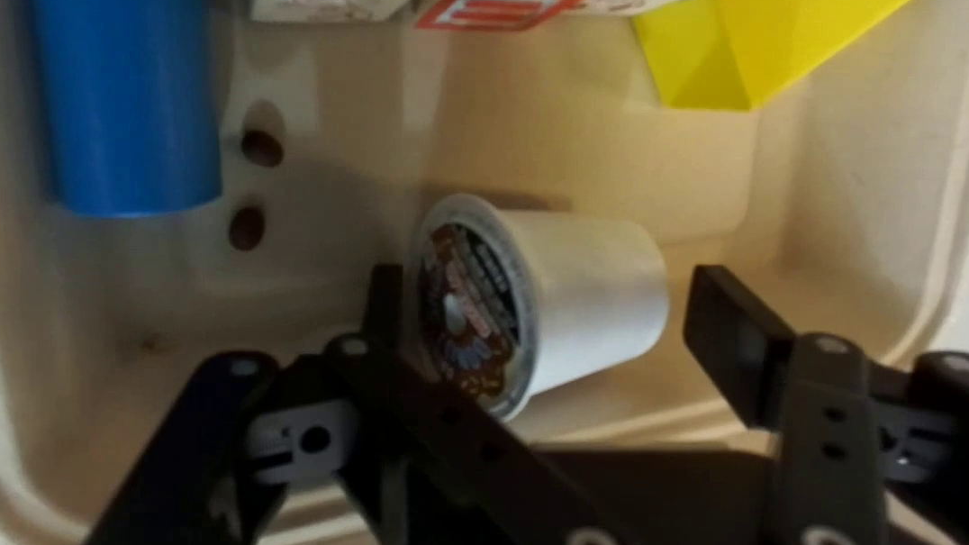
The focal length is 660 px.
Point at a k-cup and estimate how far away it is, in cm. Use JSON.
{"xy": [588, 294], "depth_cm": 13.0}
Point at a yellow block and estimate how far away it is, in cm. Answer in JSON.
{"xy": [779, 16], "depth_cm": 14.9}
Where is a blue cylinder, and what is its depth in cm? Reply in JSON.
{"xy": [125, 69], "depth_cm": 11.5}
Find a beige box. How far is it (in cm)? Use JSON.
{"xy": [946, 268], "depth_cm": 18.1}
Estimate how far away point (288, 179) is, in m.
0.15
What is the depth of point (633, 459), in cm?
9.4
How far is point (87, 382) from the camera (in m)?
0.14
